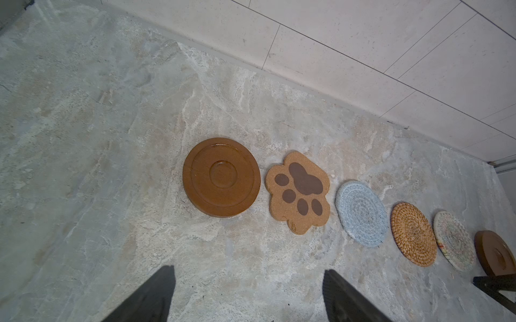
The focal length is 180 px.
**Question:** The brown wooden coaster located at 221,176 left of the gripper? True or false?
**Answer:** true

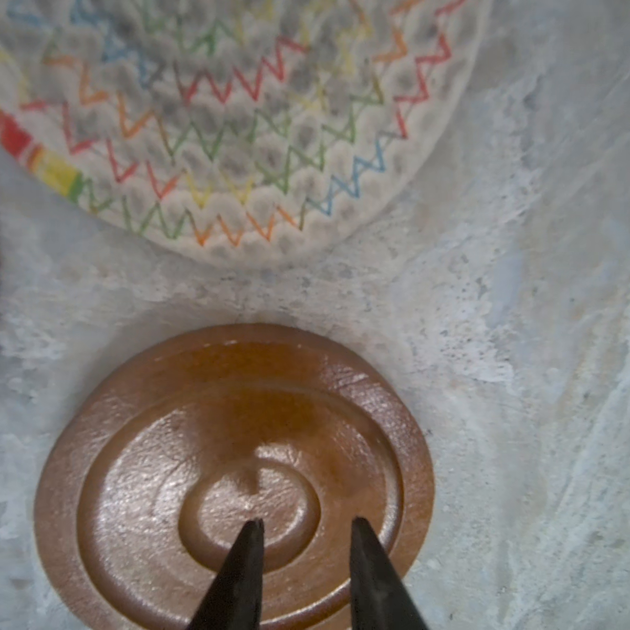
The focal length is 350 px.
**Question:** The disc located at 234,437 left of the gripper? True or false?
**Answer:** true

